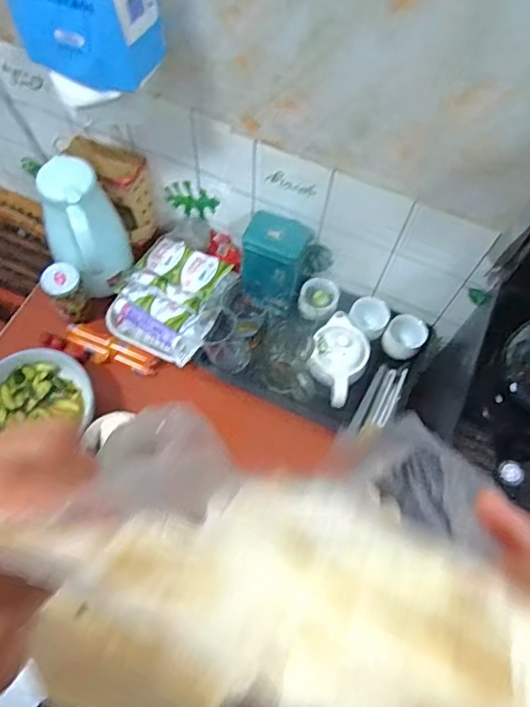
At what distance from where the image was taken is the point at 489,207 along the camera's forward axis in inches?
26.52

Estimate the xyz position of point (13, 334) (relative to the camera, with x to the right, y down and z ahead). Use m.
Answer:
(-0.454, -0.035, 0.948)

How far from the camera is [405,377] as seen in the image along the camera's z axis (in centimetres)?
89.4

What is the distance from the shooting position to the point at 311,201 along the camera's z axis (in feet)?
2.65

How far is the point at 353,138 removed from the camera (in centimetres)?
68.3

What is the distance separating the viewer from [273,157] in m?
0.76

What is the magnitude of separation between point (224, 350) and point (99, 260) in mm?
252

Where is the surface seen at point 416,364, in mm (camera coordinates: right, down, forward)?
(257, 18, 900)

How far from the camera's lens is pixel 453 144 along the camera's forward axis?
61.7 centimetres

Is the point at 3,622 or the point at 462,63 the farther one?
the point at 462,63

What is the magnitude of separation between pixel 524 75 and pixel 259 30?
29.0cm

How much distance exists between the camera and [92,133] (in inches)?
33.93

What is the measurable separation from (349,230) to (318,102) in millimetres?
208

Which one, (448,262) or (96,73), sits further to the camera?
(448,262)

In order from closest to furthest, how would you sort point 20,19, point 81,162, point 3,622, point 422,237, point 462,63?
point 3,622, point 462,63, point 20,19, point 81,162, point 422,237

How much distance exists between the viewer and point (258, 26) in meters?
0.60

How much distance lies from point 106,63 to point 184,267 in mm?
363

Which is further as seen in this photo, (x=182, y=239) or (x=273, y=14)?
(x=182, y=239)

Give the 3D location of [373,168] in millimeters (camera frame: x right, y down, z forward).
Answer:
(143, -246, 706)

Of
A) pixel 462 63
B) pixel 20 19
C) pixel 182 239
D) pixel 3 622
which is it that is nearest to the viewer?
pixel 3 622

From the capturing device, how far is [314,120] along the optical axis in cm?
68.4

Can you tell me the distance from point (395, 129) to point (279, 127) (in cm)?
15.9

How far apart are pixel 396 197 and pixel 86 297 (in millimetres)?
520
